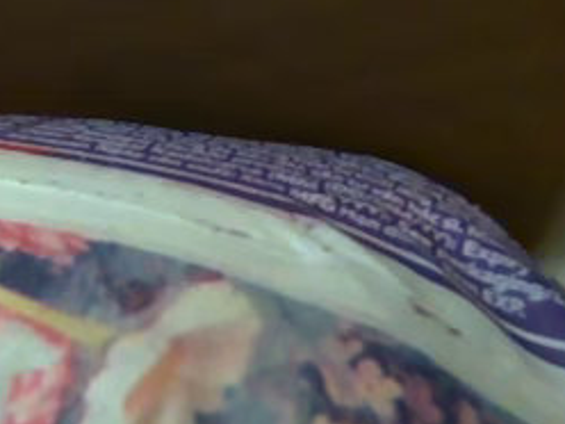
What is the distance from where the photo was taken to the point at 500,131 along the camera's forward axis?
6.9cm

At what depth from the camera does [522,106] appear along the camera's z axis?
6.8 centimetres

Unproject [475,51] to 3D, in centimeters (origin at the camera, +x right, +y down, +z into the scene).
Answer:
(1.6, -1.4, 6.6)

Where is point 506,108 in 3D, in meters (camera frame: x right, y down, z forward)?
(0.020, -0.009, 0.068)

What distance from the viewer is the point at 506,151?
70 millimetres

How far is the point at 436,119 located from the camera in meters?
0.070

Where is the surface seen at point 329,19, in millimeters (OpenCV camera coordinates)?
(4, -17, 68)

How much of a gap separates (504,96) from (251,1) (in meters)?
0.024

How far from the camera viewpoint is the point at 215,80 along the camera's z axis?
0.242ft

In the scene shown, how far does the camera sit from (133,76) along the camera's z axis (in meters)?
0.076

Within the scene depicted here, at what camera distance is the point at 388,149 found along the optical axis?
73 millimetres

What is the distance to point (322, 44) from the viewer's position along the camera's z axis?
0.227 feet

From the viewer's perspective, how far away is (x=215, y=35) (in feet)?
0.234
